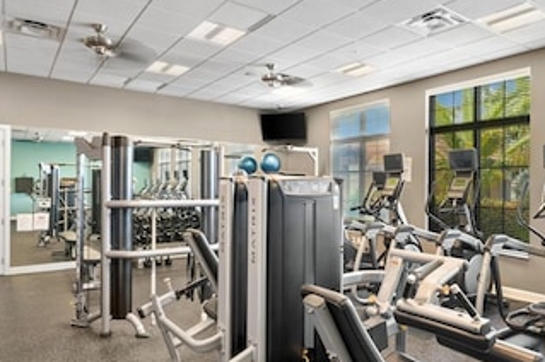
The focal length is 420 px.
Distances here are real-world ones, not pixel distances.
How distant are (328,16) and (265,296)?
3176 mm

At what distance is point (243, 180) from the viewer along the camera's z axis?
2.44m

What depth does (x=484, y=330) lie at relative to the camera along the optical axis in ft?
6.99

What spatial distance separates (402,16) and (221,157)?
8.43ft

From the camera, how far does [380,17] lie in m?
4.28

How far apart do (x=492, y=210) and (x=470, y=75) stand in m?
2.00

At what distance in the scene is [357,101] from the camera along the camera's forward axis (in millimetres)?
7901

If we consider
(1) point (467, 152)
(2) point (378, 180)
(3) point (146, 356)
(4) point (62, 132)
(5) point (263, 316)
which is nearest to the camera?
(5) point (263, 316)

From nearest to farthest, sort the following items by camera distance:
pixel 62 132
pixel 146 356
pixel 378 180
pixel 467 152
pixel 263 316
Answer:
pixel 263 316 < pixel 146 356 < pixel 467 152 < pixel 378 180 < pixel 62 132

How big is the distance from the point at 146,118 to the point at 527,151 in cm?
656

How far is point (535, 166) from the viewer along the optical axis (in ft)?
16.7

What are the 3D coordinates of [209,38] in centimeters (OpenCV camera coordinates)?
(-75, -176, 511)

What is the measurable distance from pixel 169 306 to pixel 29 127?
4.20 metres

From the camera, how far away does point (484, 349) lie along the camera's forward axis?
2.14 m

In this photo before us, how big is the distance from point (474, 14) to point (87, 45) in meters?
4.38

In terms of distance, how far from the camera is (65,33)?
16.7 ft

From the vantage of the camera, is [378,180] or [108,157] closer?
[108,157]

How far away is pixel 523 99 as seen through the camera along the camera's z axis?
535cm

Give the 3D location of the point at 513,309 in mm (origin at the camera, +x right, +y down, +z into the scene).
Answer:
(2865, 1515, 4771)

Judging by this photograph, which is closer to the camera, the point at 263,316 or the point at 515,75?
the point at 263,316

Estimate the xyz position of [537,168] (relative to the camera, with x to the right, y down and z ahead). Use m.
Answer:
(3.40, -0.17, 5.06)

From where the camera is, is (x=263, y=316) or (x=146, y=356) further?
(x=146, y=356)

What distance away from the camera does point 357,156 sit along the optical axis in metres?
8.20
